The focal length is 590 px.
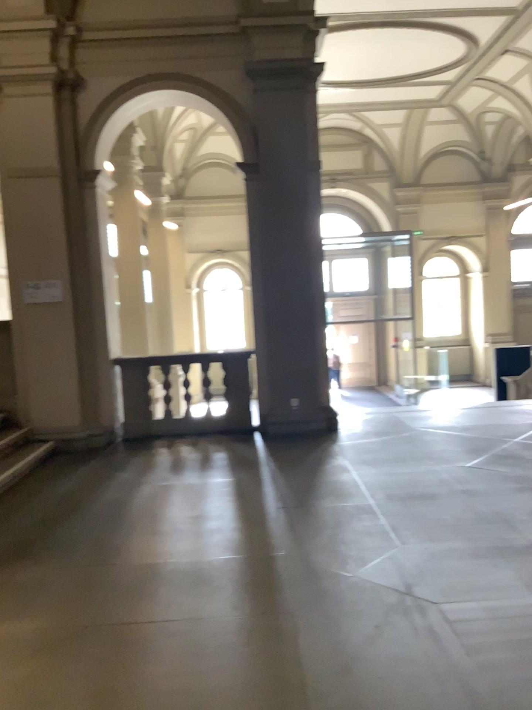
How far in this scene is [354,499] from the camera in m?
4.57

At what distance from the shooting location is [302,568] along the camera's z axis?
11.3 feet

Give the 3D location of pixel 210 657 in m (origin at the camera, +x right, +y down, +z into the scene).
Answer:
(-0.24, 1.38, 2.64)

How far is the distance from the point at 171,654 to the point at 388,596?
3.72ft

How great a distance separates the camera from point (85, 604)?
125 inches

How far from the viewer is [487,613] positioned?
9.45 feet

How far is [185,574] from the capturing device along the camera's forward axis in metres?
3.47

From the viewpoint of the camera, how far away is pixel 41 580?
3492 millimetres

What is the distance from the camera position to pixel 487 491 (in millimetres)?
4539

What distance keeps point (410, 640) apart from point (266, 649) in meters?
0.65

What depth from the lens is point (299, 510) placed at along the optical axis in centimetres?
441

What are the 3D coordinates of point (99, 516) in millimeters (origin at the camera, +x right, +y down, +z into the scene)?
(-1249, 1275, 4500)

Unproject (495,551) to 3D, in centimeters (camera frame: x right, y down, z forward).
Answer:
(137, 121, 353)

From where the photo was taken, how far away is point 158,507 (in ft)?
15.2
